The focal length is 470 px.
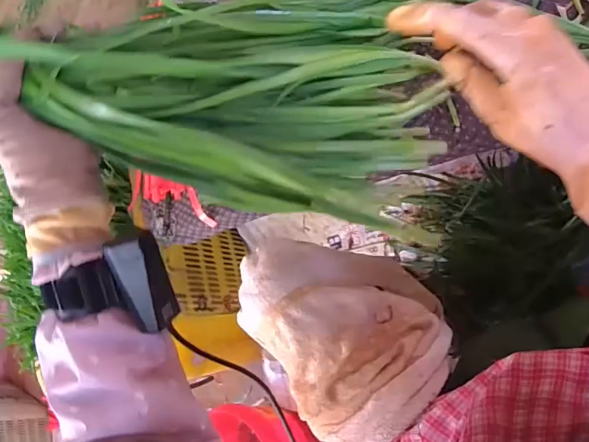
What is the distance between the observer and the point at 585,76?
212 millimetres

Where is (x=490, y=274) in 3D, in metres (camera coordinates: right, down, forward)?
(0.307, 0.093, 0.694)

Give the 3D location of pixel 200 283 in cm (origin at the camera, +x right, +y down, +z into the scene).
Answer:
(-16.6, 11.3, 81.6)

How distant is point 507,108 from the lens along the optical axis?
236mm

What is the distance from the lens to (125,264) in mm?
289

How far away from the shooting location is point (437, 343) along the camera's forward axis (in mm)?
456

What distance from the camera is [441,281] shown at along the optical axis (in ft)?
2.536

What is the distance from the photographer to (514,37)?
8.61 inches

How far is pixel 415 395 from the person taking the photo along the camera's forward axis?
42.6 cm

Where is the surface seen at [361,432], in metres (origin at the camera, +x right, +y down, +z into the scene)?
(0.061, 0.210, 0.423)

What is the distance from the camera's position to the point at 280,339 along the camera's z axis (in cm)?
46.2

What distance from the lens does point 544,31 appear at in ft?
0.715
